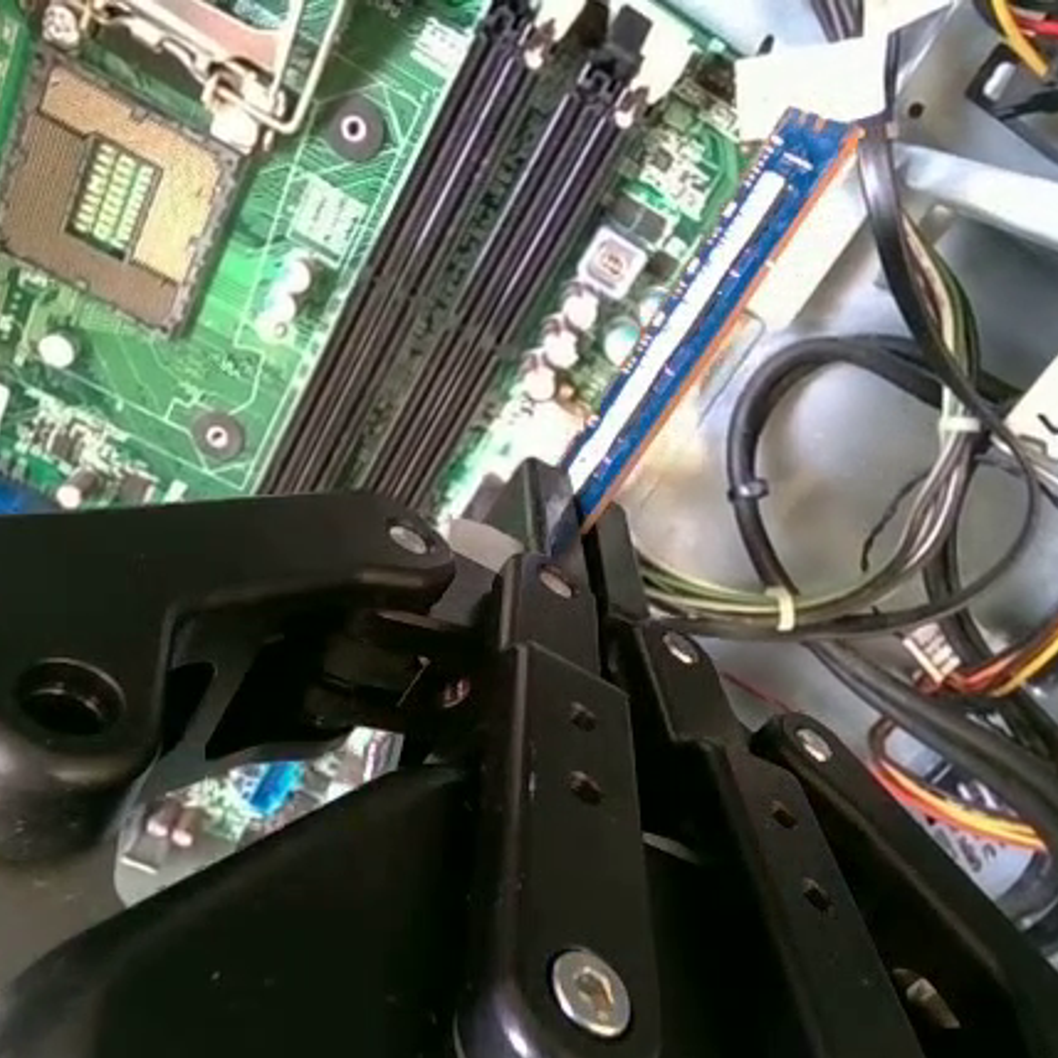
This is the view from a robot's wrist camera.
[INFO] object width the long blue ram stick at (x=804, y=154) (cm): 1.1
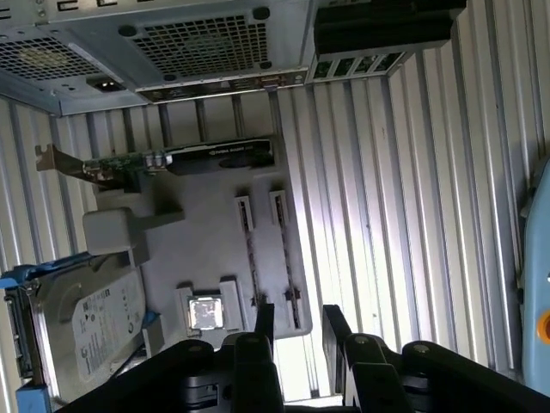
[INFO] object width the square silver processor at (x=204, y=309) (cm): 3.5
